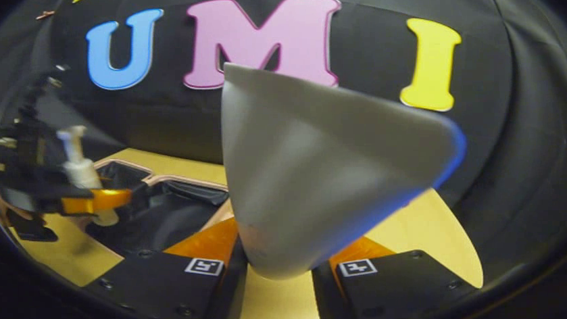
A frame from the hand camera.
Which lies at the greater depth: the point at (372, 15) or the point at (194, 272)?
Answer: The point at (372, 15)
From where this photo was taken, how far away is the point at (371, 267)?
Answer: About 69 mm
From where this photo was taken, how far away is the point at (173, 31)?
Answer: About 332 mm
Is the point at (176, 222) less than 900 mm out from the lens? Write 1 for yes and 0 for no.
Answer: 1
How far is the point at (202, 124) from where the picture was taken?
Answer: About 494 mm
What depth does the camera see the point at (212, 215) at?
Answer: About 391 mm
